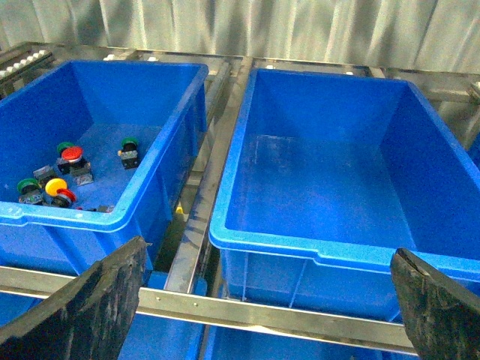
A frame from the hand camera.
Looking at the picture, is the stepped-lip crate @ [300, 251] to the right or to the left of the fingertips?
A. left
B. right
Answer: B. right
If the gripper travels 400 millimeters the way it's pointing, do its fingertips stop short of the point level with the rack rail @ [262, 310]?
A. Yes
B. No
Answer: B. No
In this photo, would you say the rack rail @ [262, 310] is down or up from the stepped-lip crate @ [300, 251]?
A. down
B. up
Answer: A. down
